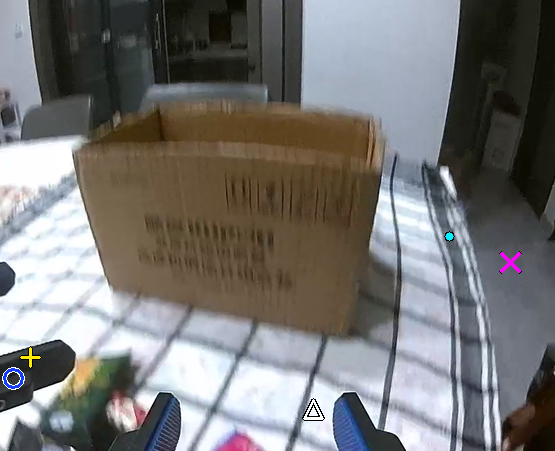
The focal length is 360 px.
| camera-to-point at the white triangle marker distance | 224 mm |
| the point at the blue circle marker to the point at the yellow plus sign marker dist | 10 mm |
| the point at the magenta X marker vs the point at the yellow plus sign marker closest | The point at the yellow plus sign marker |
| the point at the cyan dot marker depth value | 435 mm |
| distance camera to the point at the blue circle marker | 86 mm |
